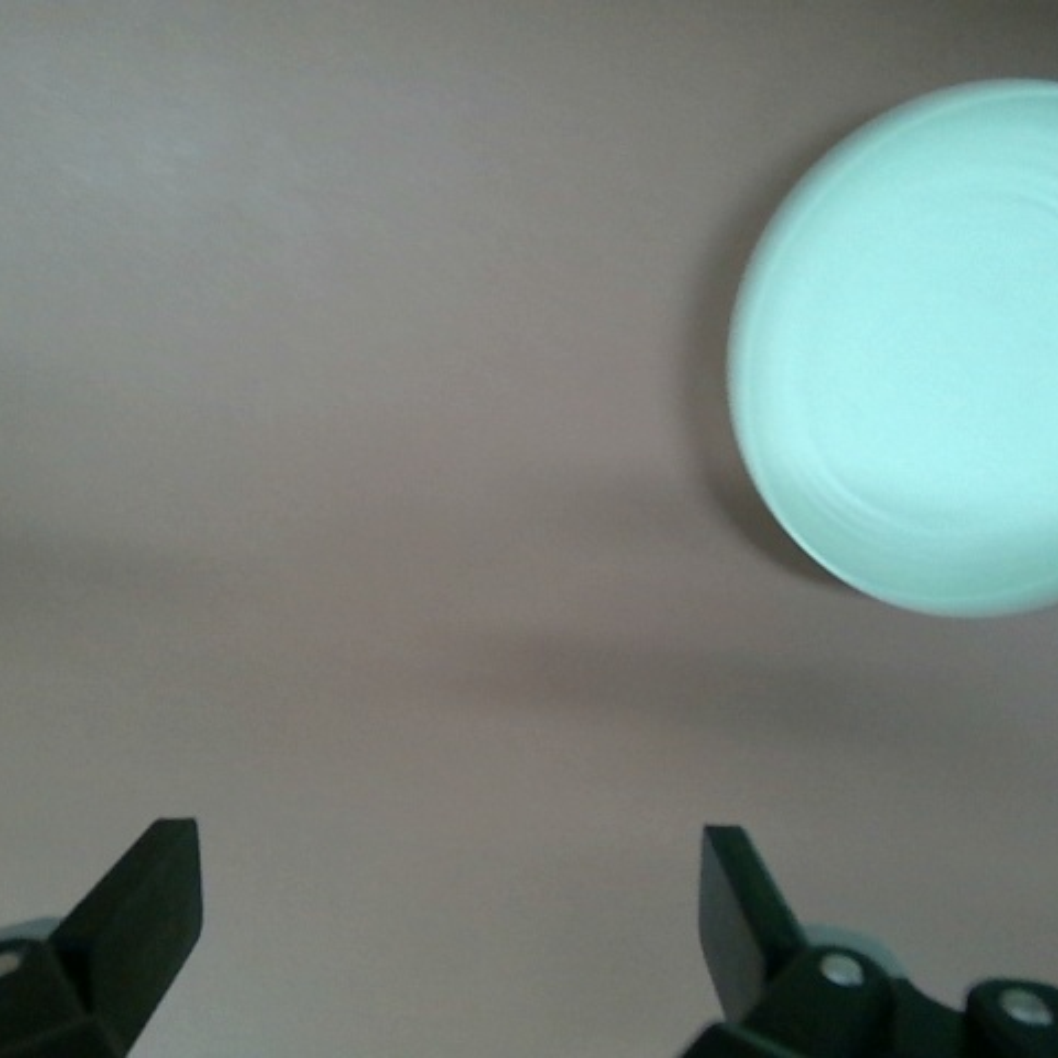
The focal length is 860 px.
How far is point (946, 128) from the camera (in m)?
0.37
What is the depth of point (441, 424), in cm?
40.5
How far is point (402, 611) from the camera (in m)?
0.43
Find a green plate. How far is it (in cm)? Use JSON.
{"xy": [973, 355], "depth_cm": 39.1}
